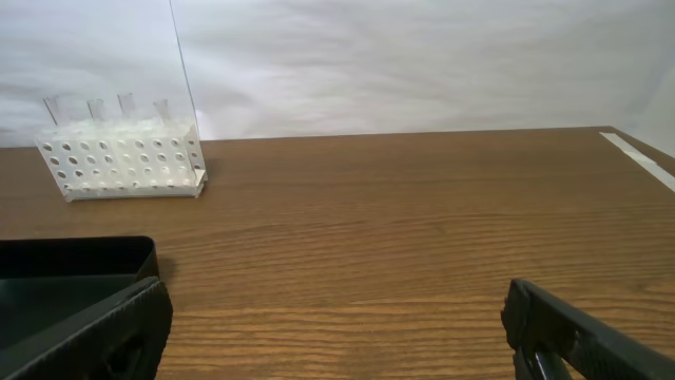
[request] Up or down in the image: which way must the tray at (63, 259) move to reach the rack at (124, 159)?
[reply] up
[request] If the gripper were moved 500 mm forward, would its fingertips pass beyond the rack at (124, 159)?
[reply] Yep.
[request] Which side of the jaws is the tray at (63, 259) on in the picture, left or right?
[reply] left
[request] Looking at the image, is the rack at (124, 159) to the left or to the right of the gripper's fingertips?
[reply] left
